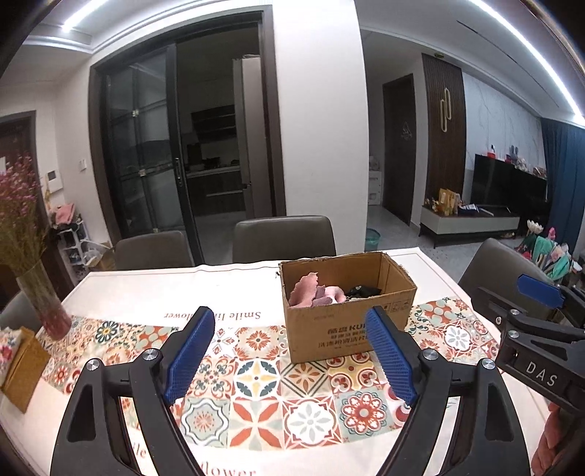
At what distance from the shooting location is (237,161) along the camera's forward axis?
3.401 meters

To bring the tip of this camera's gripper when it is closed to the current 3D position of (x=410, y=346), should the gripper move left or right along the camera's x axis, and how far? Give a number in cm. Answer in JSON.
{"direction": "right", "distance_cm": 5.2}

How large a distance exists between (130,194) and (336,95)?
1.761 metres

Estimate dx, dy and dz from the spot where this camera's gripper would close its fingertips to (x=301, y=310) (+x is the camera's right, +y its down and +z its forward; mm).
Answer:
(18, 58, 203)

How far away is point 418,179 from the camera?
7.967 feet

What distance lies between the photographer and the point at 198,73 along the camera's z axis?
2.391m

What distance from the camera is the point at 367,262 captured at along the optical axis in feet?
1.572

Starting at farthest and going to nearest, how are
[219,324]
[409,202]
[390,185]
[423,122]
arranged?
1. [390,185]
2. [409,202]
3. [423,122]
4. [219,324]

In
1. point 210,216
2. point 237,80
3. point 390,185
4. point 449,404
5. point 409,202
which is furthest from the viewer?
point 210,216

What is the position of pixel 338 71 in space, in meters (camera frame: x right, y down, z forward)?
(0.322, -1.168, 1.120)

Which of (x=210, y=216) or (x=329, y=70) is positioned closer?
(x=329, y=70)

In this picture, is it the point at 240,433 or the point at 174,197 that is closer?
the point at 240,433

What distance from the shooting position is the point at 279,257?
826mm

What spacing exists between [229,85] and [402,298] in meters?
3.702

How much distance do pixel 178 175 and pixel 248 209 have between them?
639 mm

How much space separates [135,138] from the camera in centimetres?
130.0

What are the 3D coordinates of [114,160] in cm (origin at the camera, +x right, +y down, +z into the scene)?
(-146.7, -74.2, 135.2)

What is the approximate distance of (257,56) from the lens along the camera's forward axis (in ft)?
3.948

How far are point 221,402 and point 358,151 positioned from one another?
1.541 m

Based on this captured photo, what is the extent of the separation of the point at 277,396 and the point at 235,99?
1789mm

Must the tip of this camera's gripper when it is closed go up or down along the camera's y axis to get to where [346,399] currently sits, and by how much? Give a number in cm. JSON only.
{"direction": "down", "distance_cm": 22.9}

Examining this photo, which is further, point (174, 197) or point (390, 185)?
point (390, 185)

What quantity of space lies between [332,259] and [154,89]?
1.783 metres

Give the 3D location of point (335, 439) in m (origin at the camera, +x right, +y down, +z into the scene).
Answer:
(0.072, 0.300, 0.255)

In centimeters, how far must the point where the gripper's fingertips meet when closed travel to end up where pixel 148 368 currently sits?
8.6

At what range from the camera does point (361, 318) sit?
0.355 meters

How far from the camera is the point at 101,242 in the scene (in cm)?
153.5
